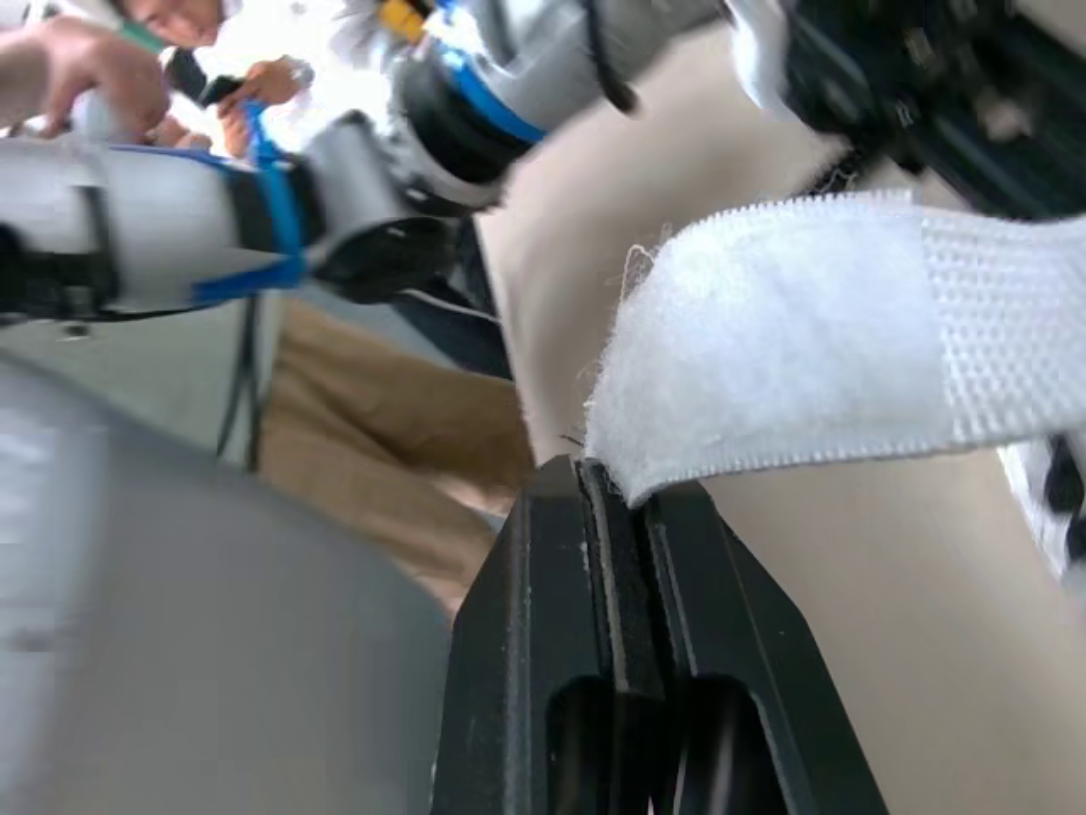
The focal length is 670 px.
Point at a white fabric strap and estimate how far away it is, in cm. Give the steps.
Position in the image: (845, 326)
Edge pixels: (813, 199), (856, 459)
Size in the image = sqrt((856 - 813)**2 + (459 - 199)**2) = 264 px
Real size ~ 2.7 cm
Distance from the camera = focal length * real size / size in the image = 670 * 2.7 / 264 = 6.9 cm
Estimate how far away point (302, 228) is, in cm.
27.5
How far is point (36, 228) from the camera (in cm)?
21.8
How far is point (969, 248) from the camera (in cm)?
6.2
